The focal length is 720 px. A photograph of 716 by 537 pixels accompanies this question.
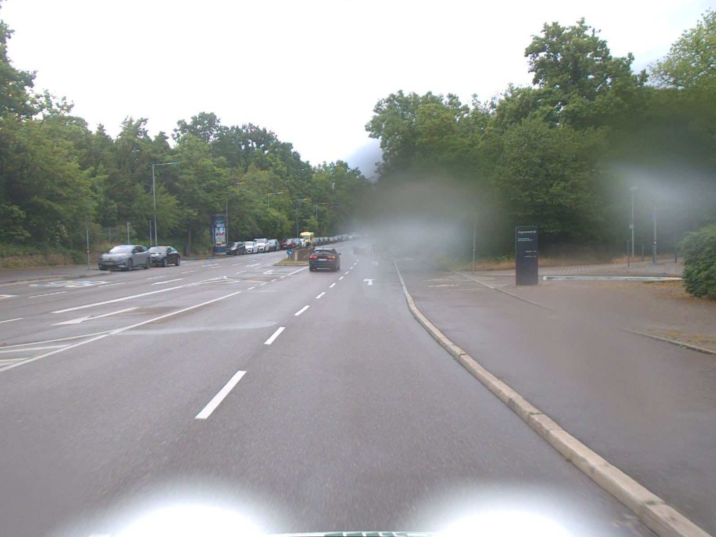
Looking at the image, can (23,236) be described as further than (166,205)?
No

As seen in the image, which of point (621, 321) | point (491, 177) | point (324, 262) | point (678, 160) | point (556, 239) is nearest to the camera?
point (621, 321)

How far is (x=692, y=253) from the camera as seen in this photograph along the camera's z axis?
64.7 ft

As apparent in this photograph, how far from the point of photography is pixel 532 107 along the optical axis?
160 feet

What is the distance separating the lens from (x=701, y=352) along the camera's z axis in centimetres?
1027

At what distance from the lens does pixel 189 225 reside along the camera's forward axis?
2981 inches

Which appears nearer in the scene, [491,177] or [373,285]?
[373,285]

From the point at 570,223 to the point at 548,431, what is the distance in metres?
40.2

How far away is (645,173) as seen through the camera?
4173cm

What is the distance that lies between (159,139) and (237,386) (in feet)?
221

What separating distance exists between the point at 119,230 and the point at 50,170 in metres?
14.6

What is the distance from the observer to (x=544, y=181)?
42.4 meters

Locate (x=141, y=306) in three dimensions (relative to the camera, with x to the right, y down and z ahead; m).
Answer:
(-6.18, 1.04, 20.51)

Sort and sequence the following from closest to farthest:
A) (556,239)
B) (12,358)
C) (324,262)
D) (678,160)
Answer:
(12,358), (678,160), (324,262), (556,239)

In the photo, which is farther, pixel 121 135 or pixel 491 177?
pixel 121 135

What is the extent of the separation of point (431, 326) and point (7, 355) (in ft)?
27.7

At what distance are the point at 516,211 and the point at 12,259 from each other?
98.8 ft

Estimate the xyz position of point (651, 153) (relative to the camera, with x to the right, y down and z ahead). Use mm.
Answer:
(16691, -6264, 41443)

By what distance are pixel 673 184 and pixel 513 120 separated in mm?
29616

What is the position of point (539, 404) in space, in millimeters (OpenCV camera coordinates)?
(1858, 1326, 7441)

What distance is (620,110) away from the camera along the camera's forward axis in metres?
52.6

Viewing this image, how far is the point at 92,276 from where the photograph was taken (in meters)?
36.9

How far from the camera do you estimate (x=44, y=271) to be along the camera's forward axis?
38420 mm
